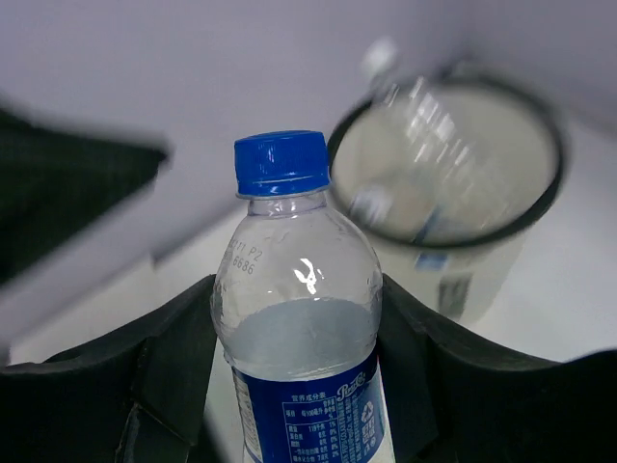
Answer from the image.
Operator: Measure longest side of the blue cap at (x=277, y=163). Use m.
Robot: Best guess, 0.029 metres.
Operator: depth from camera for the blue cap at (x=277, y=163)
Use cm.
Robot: It's about 11.1 centimetres away.
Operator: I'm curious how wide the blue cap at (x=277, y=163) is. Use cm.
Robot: I'd say 1.8 centimetres.
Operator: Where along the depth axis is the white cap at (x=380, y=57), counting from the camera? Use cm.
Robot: Roughly 34.4 centimetres from the viewpoint.
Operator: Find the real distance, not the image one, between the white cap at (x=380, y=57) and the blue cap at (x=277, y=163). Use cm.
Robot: About 28.2 centimetres.
